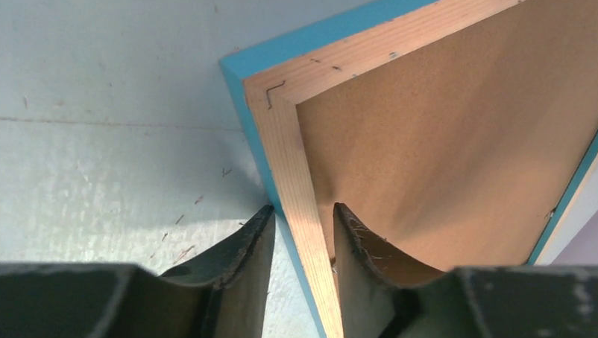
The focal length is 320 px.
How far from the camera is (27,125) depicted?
0.09 meters

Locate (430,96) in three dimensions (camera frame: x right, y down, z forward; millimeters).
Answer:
(65, -36, 156)

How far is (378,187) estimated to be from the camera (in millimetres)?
174

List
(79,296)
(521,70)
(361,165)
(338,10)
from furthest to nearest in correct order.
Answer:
1. (521,70)
2. (361,165)
3. (338,10)
4. (79,296)

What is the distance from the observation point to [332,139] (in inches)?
5.44

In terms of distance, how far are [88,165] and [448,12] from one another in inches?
5.69

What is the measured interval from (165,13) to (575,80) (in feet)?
0.90

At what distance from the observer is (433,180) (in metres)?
0.20

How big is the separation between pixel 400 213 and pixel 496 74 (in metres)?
0.10

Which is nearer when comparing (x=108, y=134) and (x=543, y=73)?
(x=108, y=134)

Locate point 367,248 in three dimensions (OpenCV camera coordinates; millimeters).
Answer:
(19, 22, 89)

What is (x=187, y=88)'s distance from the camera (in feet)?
0.34

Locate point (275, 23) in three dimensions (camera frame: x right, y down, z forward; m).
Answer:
(-0.008, -0.048, 0.106)

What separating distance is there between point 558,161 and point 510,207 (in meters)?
0.06

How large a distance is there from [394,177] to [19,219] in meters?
0.16

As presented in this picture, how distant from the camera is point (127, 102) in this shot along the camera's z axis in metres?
0.10

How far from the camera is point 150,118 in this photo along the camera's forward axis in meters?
0.10

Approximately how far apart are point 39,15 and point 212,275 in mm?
75

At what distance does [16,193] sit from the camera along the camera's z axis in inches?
3.74

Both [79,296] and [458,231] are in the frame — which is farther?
[458,231]

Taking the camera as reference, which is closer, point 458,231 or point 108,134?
point 108,134

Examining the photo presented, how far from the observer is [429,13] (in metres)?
0.12

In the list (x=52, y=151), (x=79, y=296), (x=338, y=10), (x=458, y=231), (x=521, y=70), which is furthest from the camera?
(x=458, y=231)
